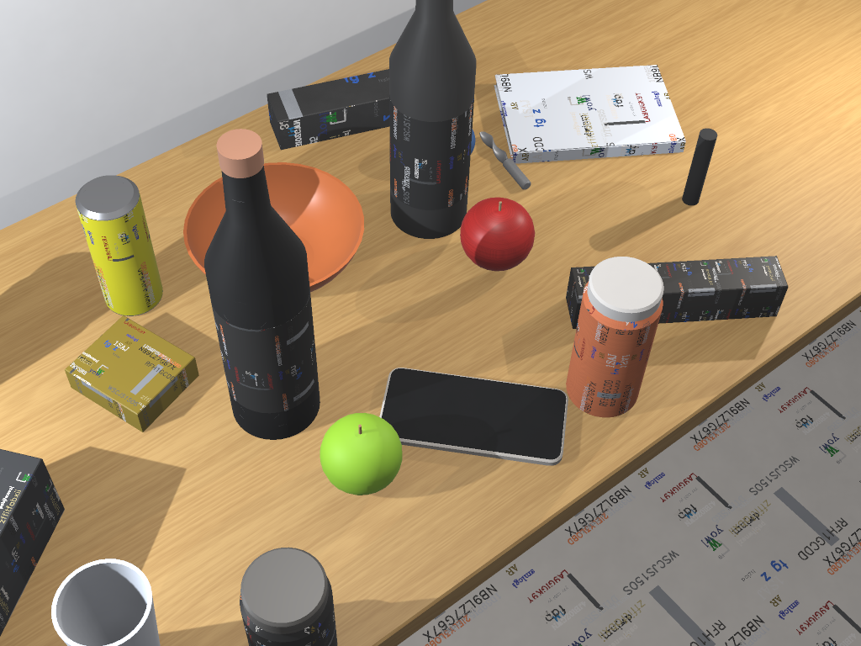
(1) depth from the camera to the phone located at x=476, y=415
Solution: 39 inches
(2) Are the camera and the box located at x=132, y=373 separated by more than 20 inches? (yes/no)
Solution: Yes
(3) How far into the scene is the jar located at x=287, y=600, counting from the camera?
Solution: 31 inches
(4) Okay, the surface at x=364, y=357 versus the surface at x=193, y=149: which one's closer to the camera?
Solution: The surface at x=364, y=357
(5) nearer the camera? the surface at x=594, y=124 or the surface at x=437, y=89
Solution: The surface at x=437, y=89
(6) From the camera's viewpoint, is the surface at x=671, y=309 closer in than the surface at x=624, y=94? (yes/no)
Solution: Yes
